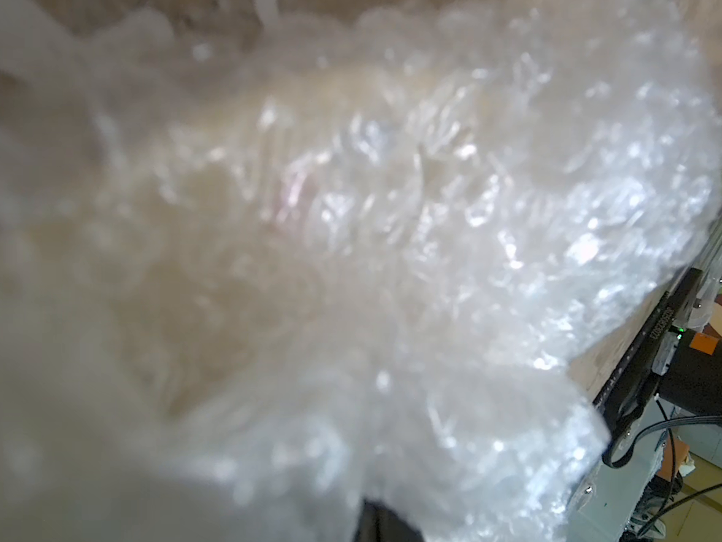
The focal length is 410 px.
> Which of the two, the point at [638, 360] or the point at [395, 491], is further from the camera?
Probably the point at [638, 360].
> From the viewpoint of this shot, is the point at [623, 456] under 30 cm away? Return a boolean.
false
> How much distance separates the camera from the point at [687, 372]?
I'd say 33.3 cm.
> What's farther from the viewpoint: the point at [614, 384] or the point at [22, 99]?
It's the point at [614, 384].
